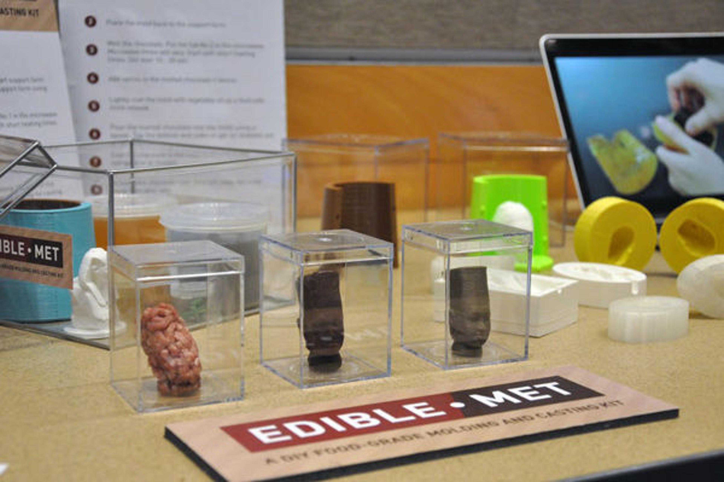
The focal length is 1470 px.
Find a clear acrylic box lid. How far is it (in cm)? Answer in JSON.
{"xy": [170, 256], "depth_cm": 78.7}
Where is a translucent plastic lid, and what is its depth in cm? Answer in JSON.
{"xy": [216, 217], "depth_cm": 90.5}
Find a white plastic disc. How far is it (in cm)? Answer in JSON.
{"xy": [602, 282], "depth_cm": 96.3}
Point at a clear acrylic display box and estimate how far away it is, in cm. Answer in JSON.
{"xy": [176, 325], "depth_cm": 77.9}
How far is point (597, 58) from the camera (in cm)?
118.4
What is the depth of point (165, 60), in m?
1.12
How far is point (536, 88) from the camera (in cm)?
130.4
